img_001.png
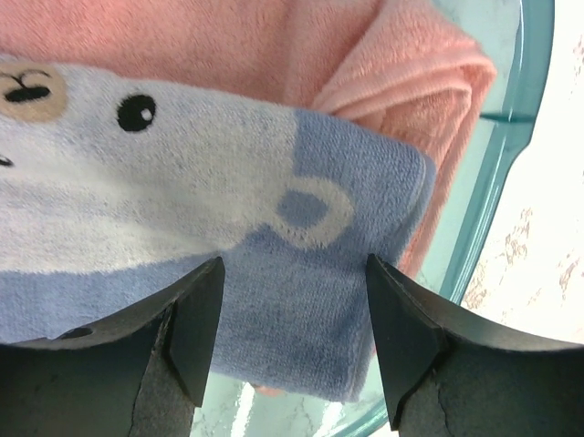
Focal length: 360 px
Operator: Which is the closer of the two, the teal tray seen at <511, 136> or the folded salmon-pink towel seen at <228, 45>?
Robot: The folded salmon-pink towel.
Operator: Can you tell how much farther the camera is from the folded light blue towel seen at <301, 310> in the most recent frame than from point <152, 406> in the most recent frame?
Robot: 3.2 inches.
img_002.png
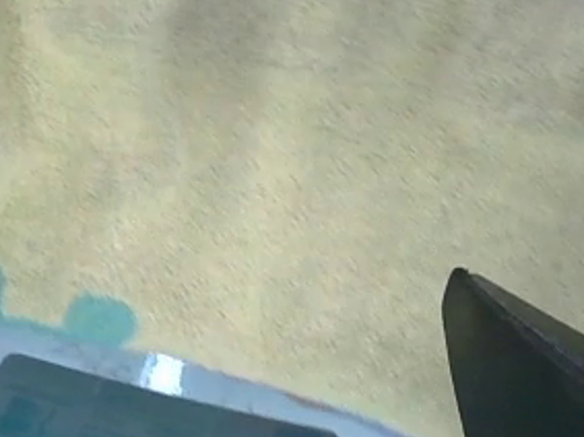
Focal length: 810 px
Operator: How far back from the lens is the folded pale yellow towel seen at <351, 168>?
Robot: 8.6 inches.
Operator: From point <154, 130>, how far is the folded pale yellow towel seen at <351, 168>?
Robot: 2.2 inches.
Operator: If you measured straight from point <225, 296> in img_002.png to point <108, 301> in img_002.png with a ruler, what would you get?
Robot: 1.4 inches.
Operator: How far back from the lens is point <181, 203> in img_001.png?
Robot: 6.2 inches.
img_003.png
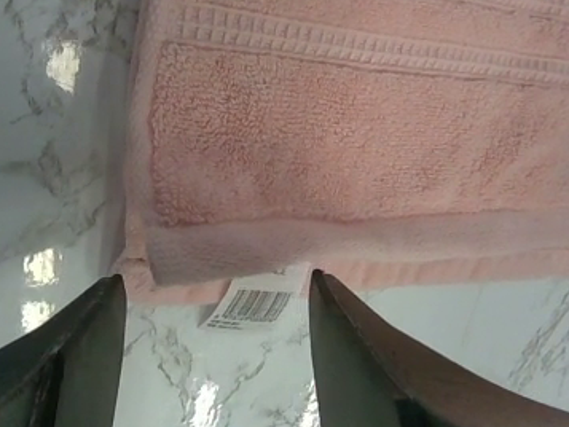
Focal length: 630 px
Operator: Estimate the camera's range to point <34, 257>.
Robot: 6.1 inches.
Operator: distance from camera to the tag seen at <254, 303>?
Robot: 7.7 inches.
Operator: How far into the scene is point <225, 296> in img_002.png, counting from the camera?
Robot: 9.3 inches.
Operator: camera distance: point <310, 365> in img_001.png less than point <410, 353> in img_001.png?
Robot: No.
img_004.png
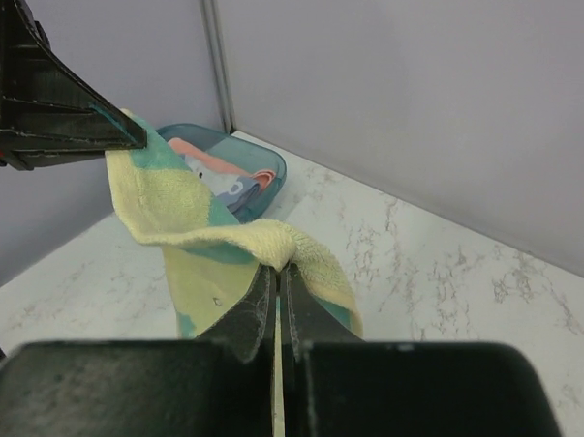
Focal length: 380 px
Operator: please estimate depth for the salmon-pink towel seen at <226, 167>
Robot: 33.4 inches.
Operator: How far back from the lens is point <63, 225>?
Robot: 31.5 inches.
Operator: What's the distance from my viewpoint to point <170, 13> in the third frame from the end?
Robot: 8.4 inches.
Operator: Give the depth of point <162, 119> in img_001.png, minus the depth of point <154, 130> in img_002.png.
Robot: -3.0 inches.
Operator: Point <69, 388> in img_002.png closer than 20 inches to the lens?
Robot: Yes.
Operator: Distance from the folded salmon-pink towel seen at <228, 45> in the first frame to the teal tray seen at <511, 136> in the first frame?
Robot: 7.6 inches.
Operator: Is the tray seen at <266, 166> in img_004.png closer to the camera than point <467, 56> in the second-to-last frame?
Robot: No.
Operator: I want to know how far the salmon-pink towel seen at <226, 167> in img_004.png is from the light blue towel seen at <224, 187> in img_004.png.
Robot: 3.4 inches.
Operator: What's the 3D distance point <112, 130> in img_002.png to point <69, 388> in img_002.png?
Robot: 4.1 inches.
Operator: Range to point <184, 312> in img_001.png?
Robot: 3.9 inches.
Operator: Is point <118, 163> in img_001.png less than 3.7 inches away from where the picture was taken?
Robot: No.
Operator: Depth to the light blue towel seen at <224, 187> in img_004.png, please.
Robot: 30.7 inches.
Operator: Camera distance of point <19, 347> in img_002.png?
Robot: 11.5 inches.
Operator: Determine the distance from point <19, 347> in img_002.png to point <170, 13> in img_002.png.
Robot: 5.8 inches.
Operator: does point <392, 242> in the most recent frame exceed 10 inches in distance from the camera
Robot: Yes.
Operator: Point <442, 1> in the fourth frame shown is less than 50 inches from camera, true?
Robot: Yes.
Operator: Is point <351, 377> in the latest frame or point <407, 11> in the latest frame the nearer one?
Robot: Point <351, 377> in the latest frame.
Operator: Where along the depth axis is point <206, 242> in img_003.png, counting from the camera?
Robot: 6.3 inches.
